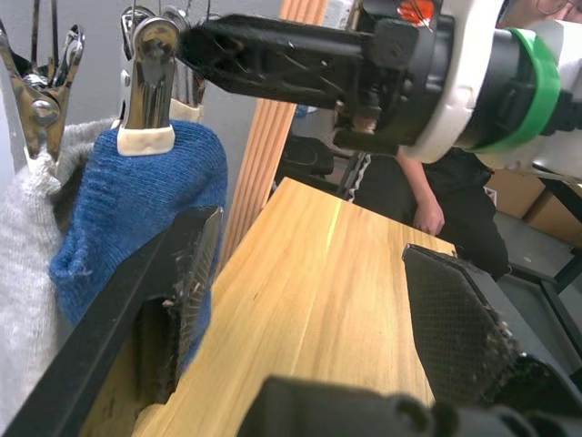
> need distance the hanging blue sock @ (136,208) to the surface at (407,380)
Answer in mm. Use a full sentence.
The surface at (407,380) lies at a distance from the hanging blue sock @ (136,208) of about 262mm.
> What distance separates the hanging blue sock @ (136,208) from the camera? Answer in mm. Use a full sentence.
Seen from the camera, the hanging blue sock @ (136,208) lies at a depth of 95mm.
> Give me the depth of the surface at (223,184). Answer in mm. Use a full sentence.
The scene depth at the surface at (223,184) is 116mm.
